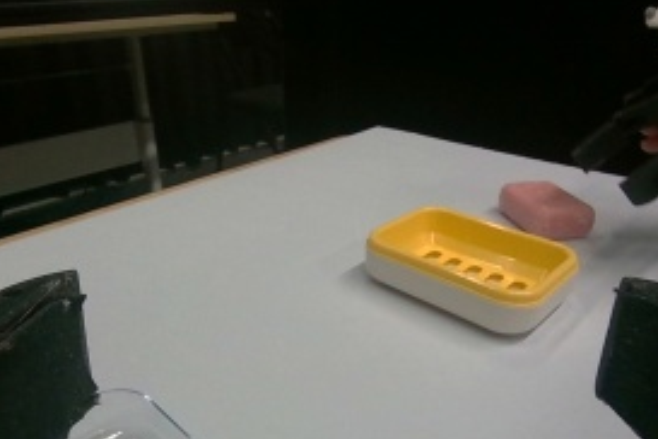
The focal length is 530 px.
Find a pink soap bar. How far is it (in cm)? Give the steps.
Pixel: (543, 208)
Opposite edges: (500, 193), (591, 224)
Apparent span = √((591 − 500)² + (224 − 193)²) = 96 px
True span ≈ 8.3 cm
Distance from the camera = focal length × true span ÷ apparent span = 530 × 8.3 ÷ 96 = 45.8 cm
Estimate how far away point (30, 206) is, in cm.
219.7
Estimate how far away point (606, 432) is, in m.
0.262
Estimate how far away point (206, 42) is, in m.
2.414
